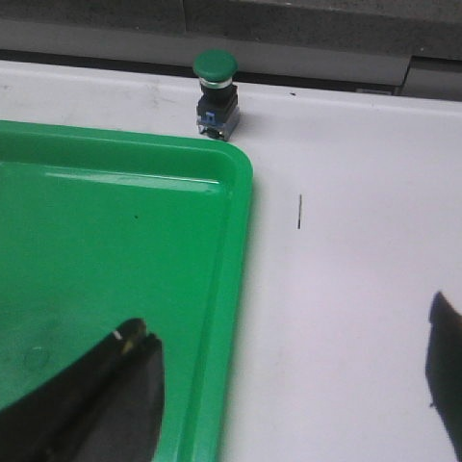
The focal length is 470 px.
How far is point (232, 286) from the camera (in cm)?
33.5
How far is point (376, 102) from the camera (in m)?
0.504
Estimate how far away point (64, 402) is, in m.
0.076
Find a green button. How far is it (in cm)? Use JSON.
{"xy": [215, 64], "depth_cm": 40.5}
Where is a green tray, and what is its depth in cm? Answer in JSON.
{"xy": [106, 228], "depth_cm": 38.7}
